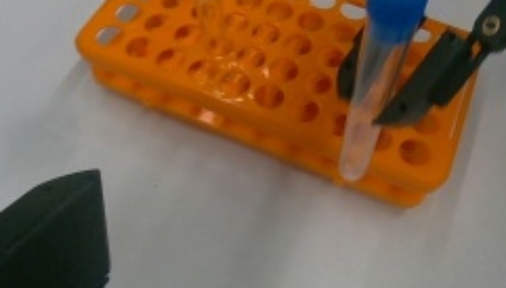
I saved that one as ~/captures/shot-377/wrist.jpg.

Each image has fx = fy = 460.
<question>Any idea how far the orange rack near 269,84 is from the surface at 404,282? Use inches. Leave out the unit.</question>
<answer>5.6</answer>
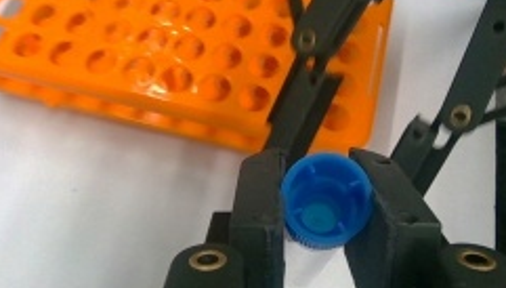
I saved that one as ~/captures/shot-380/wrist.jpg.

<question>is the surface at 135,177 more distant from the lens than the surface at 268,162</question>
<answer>Yep.</answer>
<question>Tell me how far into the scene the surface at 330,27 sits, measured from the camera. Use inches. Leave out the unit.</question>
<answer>5.3</answer>
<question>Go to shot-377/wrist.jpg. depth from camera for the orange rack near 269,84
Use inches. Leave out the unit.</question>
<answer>10.9</answer>
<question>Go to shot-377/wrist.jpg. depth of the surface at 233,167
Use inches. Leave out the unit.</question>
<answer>11.9</answer>
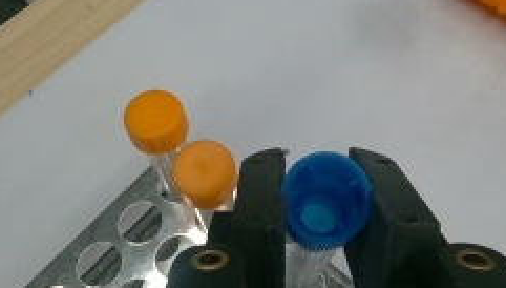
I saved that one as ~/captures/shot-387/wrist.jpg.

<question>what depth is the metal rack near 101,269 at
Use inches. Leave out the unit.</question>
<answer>7.5</answer>
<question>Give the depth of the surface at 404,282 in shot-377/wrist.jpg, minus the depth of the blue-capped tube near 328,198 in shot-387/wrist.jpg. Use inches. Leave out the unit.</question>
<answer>6.8</answer>
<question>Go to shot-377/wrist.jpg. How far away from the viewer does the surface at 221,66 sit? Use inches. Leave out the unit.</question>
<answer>11.2</answer>
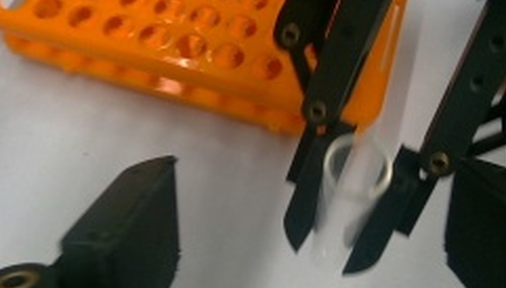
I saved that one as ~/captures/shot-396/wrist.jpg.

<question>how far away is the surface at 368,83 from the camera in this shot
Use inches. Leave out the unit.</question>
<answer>9.8</answer>
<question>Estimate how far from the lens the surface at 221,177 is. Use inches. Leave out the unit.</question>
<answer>10.9</answer>
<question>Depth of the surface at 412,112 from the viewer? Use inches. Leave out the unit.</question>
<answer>11.7</answer>
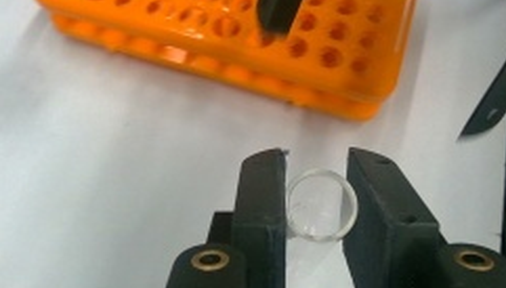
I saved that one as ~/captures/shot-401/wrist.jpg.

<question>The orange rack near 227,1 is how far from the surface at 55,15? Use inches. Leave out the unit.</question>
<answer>4.7</answer>
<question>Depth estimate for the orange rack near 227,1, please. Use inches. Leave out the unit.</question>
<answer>12.0</answer>
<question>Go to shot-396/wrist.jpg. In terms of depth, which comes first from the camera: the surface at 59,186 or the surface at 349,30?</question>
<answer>surface at 349,30</answer>
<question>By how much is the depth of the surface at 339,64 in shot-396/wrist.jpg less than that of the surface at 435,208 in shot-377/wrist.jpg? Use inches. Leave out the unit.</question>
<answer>6.1</answer>
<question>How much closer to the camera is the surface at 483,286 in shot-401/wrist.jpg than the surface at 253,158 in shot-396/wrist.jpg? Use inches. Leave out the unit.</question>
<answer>8.7</answer>
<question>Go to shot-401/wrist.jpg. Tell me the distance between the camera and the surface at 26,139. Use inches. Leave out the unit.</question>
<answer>12.1</answer>
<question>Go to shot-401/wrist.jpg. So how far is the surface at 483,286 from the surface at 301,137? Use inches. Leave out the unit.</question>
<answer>9.8</answer>
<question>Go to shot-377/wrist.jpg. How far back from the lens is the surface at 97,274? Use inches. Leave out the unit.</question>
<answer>3.4</answer>
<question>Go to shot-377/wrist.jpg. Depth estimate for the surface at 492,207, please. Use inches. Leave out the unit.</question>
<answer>11.3</answer>
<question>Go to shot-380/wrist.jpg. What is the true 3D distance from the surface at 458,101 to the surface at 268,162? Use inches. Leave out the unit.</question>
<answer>2.1</answer>
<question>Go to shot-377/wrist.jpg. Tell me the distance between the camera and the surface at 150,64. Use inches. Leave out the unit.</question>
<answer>11.2</answer>
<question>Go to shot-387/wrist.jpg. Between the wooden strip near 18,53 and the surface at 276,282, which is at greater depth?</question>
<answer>wooden strip near 18,53</answer>
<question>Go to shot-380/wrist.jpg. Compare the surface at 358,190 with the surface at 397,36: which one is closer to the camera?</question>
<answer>surface at 358,190</answer>
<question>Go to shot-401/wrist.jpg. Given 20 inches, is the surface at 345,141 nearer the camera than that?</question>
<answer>Yep.</answer>
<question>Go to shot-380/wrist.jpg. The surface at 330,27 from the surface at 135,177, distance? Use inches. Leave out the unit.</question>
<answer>7.3</answer>
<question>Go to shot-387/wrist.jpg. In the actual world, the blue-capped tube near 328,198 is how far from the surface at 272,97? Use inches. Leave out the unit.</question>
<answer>8.6</answer>
